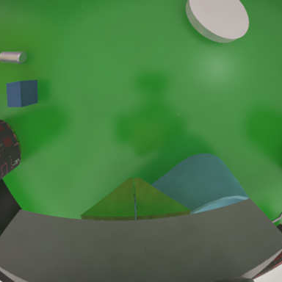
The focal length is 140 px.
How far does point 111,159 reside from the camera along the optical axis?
124 millimetres

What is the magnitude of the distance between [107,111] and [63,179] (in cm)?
9.3

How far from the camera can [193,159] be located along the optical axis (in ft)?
0.368

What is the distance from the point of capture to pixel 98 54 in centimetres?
9.2

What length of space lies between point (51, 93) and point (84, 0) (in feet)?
0.291

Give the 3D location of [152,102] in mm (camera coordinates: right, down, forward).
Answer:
(8, -28, 104)

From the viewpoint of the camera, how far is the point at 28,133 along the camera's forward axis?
0.122 meters

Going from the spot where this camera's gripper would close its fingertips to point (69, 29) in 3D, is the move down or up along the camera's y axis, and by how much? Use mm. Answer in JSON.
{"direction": "up", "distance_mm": 122}

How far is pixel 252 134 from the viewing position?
0.105 meters

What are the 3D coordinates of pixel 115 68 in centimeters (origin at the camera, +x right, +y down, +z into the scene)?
(-1.8, -5.3, 9.6)

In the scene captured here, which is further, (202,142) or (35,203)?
(35,203)

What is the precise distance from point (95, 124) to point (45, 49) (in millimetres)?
85

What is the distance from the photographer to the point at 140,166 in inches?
4.90

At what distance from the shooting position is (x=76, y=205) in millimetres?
154

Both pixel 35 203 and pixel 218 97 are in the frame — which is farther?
pixel 35 203

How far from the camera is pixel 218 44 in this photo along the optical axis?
3.22 inches

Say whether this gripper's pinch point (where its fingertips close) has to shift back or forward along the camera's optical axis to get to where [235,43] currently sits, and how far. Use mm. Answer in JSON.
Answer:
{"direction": "back", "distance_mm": 23}

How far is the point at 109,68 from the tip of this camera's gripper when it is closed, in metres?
0.086

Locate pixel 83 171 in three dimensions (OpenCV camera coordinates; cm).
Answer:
(-5.6, 3.0, 13.2)

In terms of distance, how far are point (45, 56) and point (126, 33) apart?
0.074 meters

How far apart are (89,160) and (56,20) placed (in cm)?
13.4

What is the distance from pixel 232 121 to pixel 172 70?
0.064 metres

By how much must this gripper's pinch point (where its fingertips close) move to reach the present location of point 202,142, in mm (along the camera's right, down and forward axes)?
(55, -29, 10)

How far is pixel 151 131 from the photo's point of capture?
0.112 meters
